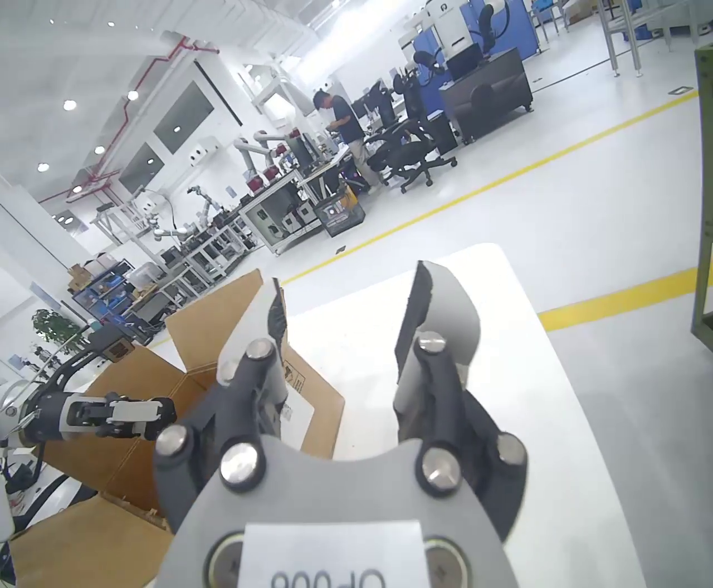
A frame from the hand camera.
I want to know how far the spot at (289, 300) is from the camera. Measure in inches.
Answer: 104.8 inches
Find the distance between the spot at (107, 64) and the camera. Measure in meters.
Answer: 3.656 meters
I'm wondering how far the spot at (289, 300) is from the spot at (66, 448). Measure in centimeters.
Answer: 234.8 centimeters
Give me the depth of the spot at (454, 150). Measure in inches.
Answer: 127.3 inches
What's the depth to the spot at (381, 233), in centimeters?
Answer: 260.2 centimeters
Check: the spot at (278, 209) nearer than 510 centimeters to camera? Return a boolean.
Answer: true
